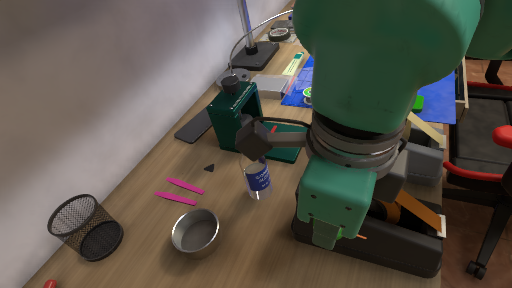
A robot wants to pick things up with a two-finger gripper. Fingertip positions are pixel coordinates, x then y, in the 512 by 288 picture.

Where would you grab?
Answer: [[179, 257], [226, 231]]

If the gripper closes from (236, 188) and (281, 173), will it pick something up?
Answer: Yes

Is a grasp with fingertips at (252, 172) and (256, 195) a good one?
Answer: Yes

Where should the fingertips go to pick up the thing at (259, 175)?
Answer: [[237, 188], [280, 174]]

